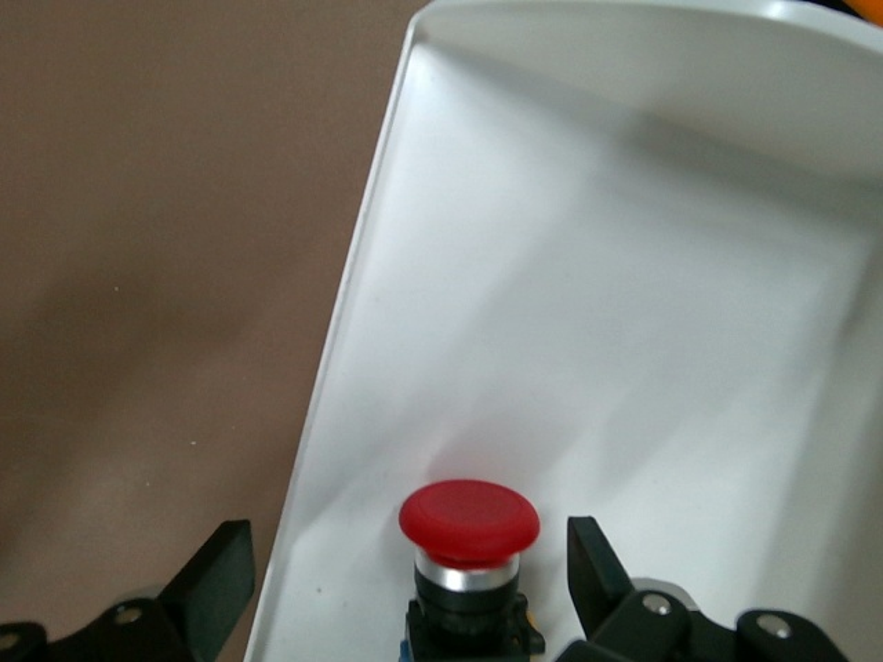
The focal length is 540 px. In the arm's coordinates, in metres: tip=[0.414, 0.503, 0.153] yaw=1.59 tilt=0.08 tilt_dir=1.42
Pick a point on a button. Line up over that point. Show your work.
Button: at (469, 531)
Where the gripper would land: (409, 527)
Error right in the image ~ 0.015 m
Error up in the image ~ 0.013 m
Image right, in the arm's axes = (cos(yaw), sin(yaw)) = (cos(1.59), sin(1.59)) = (-0.019, 1.000)
Image up, in the arm's axes = (-sin(yaw), cos(yaw)) = (-1.000, -0.019)
Move = error right * image right + error up * image up = 0.015 * (-0.019, 1.000) + 0.013 * (-1.000, -0.019) = (-0.013, 0.015) m
Target = tip + move = (0.414, 0.503) + (-0.013, 0.015) = (0.401, 0.518) m
Distance to move = sqrt((-0.013)**2 + 0.015**2) = 0.01985 m
Already lined up (within 0.02 m)? 0.01985 < 0.02, so yes
